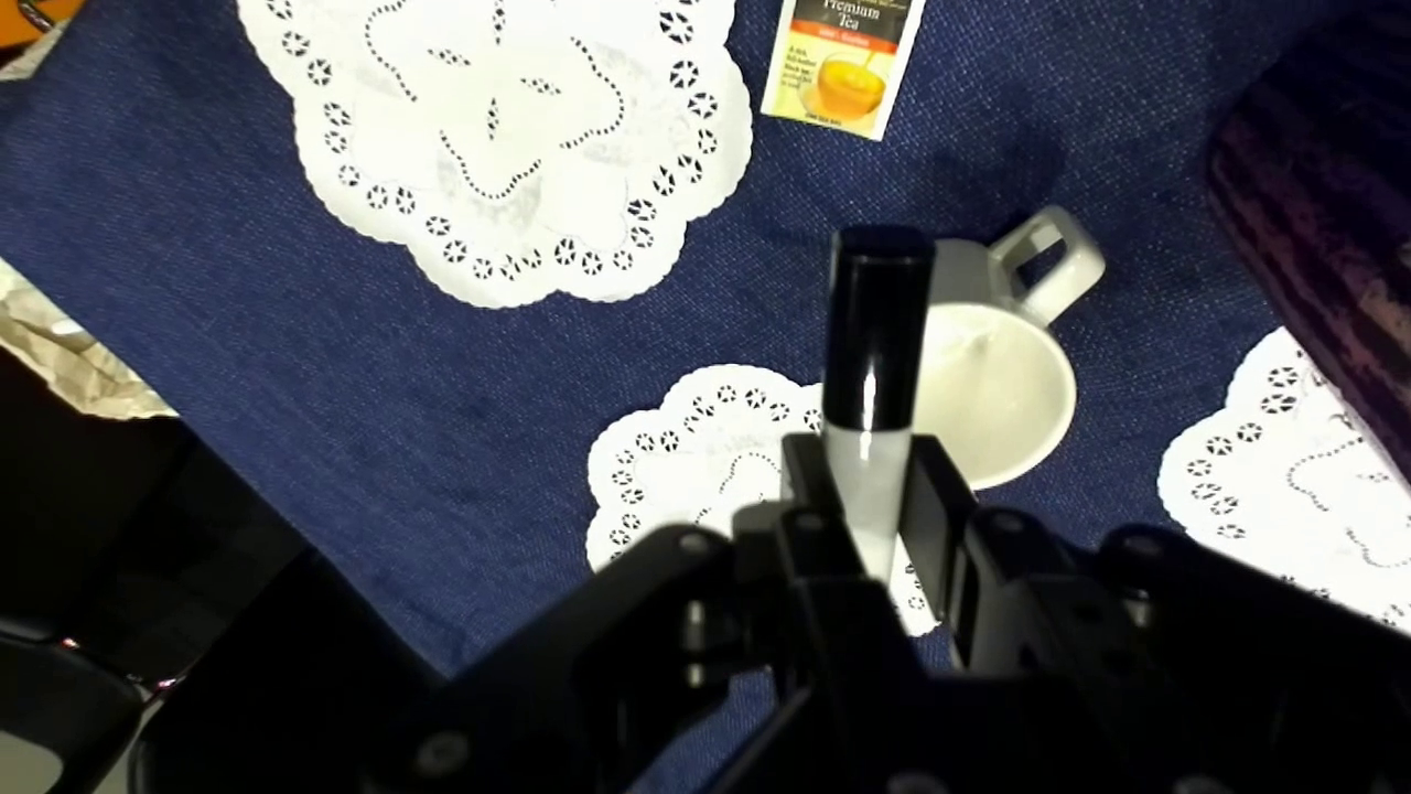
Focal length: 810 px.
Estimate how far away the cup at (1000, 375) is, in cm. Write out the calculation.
Real span ≈ 12.0 cm
Opposite edges: (981, 489), (1027, 219)
Span in the image = √((1027 - 981)² + (489 - 219)²) = 274 px
Distance = focal length × real span / span in the image = 810 × 12.0 / 274 = 35.5 cm
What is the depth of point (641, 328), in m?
0.45
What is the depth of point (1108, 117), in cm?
34.4
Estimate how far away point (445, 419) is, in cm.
51.8
